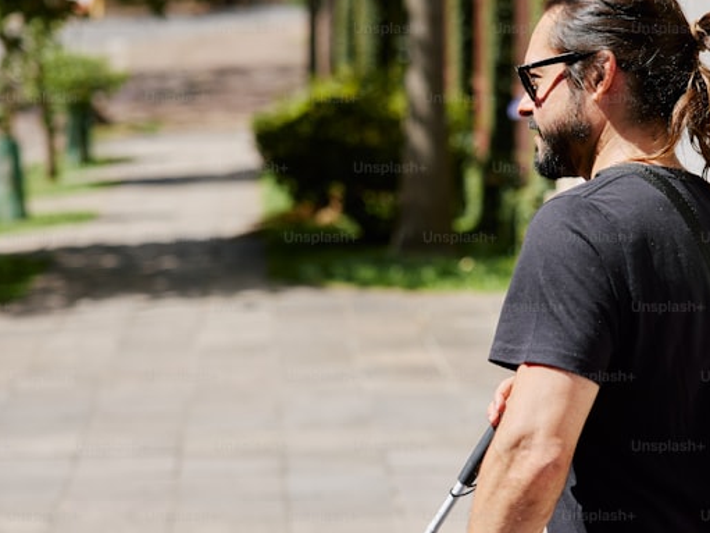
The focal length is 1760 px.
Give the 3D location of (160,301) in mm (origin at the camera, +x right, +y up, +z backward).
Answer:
(-1562, -282, -14289)

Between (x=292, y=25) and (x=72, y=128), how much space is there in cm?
2950

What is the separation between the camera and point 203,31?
57.6 m

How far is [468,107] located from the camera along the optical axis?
18.8 metres

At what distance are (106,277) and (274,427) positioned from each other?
21.7ft

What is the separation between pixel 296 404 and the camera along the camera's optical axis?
10.2 m

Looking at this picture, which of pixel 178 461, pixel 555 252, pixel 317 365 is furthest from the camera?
pixel 317 365

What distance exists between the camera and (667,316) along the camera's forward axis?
2444mm

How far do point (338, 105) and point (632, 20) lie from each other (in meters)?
15.2

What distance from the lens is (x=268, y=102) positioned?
42555 millimetres

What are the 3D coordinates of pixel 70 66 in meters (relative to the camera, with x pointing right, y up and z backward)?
(-4.40, 3.09, -27.74)

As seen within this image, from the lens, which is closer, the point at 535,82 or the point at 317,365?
the point at 535,82

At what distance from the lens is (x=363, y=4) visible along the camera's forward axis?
26.7 metres

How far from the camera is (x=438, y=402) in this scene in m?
10.2

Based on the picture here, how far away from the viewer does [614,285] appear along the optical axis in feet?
7.93

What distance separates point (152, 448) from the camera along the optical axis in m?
9.07

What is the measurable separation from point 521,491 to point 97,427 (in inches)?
292

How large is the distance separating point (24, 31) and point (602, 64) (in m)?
18.0

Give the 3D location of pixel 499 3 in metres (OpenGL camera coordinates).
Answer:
(1.45, 2.64, -17.72)

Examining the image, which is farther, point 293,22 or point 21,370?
point 293,22

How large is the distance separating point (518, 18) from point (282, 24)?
41.6 metres

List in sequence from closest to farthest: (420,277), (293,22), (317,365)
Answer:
1. (317,365)
2. (420,277)
3. (293,22)

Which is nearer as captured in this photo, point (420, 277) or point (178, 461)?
point (178, 461)
